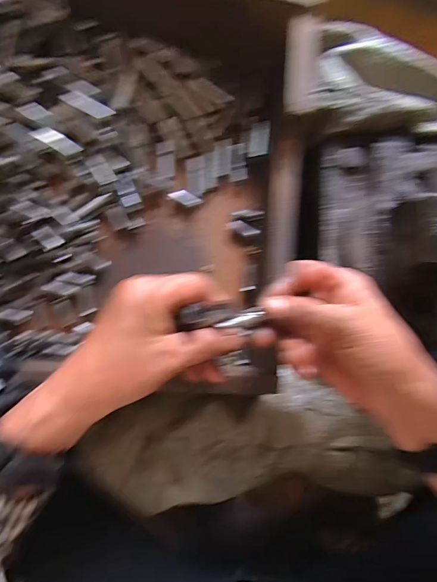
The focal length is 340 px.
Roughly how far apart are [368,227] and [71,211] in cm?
27.3

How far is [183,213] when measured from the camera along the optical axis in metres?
0.340

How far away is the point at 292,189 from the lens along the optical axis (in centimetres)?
30.1

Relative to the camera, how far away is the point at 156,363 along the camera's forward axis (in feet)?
0.703

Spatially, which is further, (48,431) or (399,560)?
(399,560)

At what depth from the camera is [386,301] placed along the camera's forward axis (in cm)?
23.9

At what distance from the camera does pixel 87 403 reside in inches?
7.97

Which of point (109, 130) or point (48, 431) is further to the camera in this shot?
point (109, 130)

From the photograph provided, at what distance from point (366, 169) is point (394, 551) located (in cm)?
40.5

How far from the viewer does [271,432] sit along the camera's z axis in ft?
1.073

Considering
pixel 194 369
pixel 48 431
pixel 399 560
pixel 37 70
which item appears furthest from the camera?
pixel 399 560

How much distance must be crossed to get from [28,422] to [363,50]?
414 millimetres

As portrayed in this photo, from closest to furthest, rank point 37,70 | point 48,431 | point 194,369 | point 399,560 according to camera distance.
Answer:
1. point 48,431
2. point 194,369
3. point 37,70
4. point 399,560

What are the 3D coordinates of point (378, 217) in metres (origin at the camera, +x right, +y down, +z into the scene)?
(0.145, -0.067, 0.313)

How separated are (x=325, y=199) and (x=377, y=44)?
15.3 centimetres

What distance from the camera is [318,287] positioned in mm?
255

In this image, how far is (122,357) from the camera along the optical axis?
20.7cm

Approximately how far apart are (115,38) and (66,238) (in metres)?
0.183

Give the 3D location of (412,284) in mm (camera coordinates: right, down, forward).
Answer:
(159, -6, 282)

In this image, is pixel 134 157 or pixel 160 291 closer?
pixel 160 291

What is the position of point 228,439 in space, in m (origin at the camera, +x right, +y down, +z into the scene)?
(0.010, 0.141, 0.327)

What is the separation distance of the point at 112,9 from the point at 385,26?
15.00 inches

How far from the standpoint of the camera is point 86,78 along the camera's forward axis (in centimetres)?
30.0
